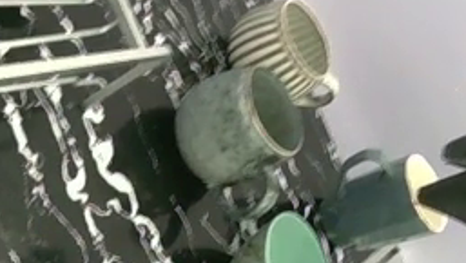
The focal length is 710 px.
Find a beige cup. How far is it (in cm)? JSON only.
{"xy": [280, 35], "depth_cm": 67.2}
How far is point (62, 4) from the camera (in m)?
0.556
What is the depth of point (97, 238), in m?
0.509
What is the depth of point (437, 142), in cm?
82.9
